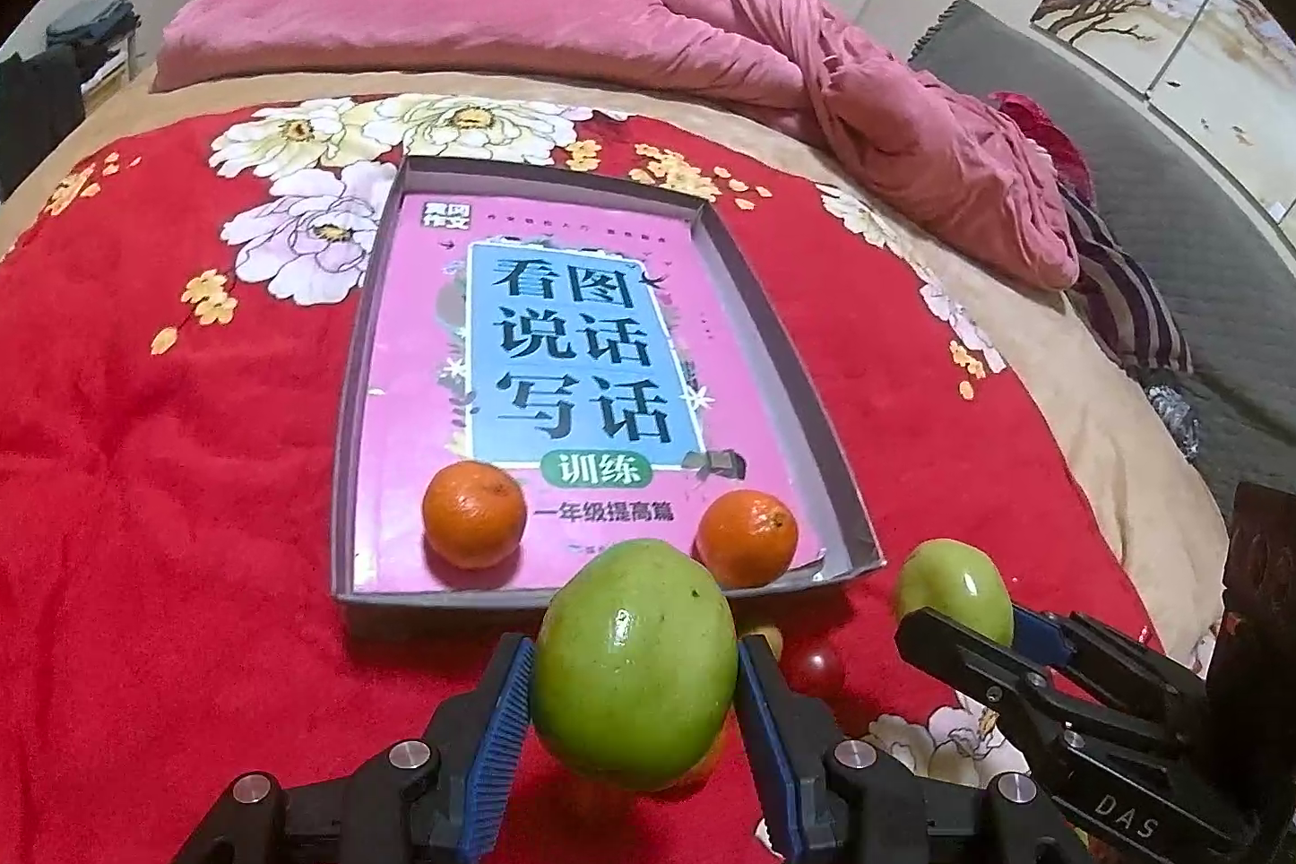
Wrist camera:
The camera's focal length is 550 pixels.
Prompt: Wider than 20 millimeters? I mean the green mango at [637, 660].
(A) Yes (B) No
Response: (A)

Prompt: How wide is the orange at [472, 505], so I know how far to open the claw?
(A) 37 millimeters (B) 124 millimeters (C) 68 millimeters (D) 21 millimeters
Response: (A)

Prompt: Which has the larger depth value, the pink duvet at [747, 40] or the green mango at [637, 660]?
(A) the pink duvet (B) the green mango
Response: (A)

